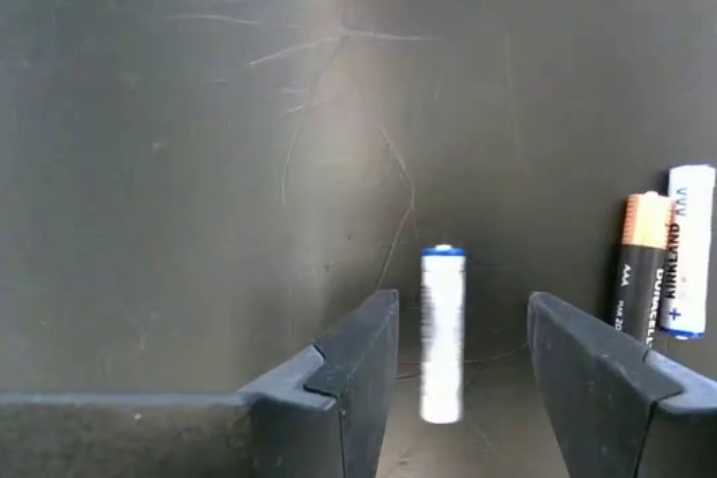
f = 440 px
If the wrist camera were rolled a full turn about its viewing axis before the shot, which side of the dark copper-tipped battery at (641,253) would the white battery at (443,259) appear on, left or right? left
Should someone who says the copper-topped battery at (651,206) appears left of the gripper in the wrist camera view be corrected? yes
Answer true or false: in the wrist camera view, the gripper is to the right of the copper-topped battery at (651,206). false
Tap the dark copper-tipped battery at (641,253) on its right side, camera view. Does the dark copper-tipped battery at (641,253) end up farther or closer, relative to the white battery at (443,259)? closer
